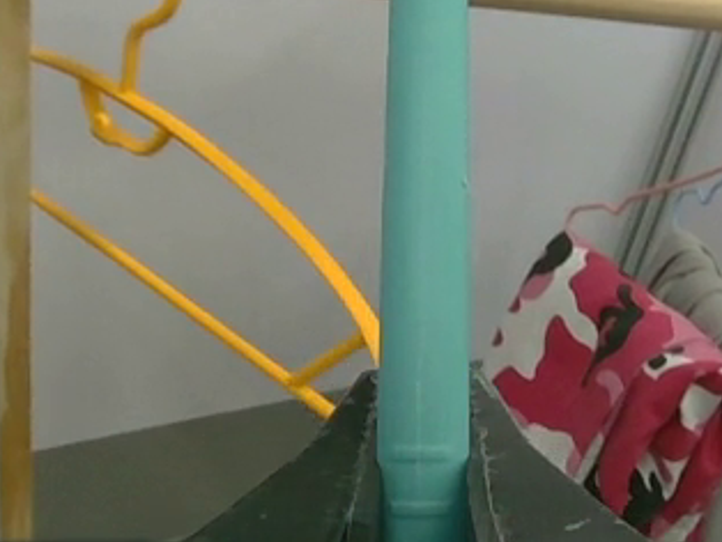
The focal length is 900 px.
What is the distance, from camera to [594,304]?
64.9 cm

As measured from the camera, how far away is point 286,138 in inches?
32.80

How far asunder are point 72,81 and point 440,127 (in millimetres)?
662

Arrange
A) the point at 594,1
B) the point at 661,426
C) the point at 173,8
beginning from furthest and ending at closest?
the point at 661,426 → the point at 594,1 → the point at 173,8

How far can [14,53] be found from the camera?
0.364 metres

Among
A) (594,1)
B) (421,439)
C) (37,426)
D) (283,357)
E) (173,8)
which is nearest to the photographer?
(421,439)

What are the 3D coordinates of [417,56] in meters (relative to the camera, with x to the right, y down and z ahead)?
(0.007, -0.027, 0.112)

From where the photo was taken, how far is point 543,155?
100.5cm

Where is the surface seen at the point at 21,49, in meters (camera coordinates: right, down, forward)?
(-0.134, -0.088, 0.365)

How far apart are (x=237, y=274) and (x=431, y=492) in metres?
0.805

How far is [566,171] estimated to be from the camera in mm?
1036

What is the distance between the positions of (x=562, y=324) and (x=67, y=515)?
479 millimetres

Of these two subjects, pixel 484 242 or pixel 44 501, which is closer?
pixel 44 501

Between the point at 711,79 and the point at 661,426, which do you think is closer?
the point at 661,426

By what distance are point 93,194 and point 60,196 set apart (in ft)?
0.088

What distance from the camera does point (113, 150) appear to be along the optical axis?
761 mm

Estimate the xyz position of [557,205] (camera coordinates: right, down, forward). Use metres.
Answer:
(0.235, -0.078, 1.062)

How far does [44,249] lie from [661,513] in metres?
0.537

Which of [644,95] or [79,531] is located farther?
[644,95]

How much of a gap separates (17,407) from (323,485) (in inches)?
15.68

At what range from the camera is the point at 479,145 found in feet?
3.124

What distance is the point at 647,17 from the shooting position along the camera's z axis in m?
0.475

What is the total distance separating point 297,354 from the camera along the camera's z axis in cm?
98.8
